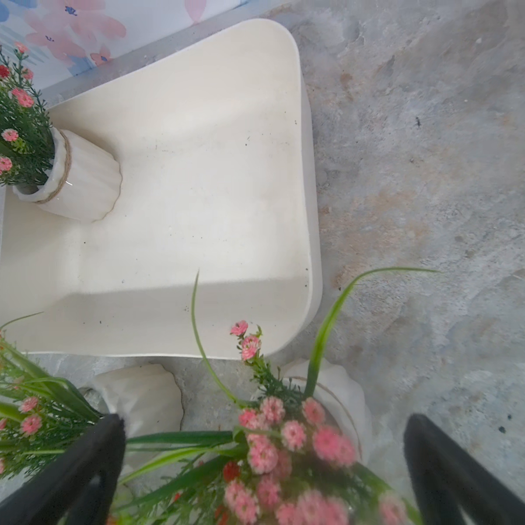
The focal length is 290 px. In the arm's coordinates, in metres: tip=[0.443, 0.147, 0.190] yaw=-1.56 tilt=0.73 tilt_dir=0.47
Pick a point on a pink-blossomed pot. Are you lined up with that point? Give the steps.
Pink-blossomed pot: pixel (78, 194)
Going straight down, the gripper lands at: (306, 397)
Error right in the picture: about -0.281 m
Error up in the picture: about 0.161 m
Picture right, in the arm's axes = (cos(yaw), sin(yaw)) = (cos(-1.56), sin(-1.56)) = (0.011, -1.000)
Picture up, in the arm's axes = (-sin(yaw), cos(yaw)) = (1.000, 0.011)
Move = error right * picture right + error up * picture up = -0.281 * (0.011, -1.000) + 0.161 * (1.000, 0.011) = (0.158, 0.283) m
Target = tip + move = (0.443, 0.147) + (0.158, 0.283) = (0.601, 0.430) m
Distance to move = sqrt(0.158^2 + 0.283^2) = 0.324 m
Lined up (within 0.02 m)? 0.324 >= 0.02, so no
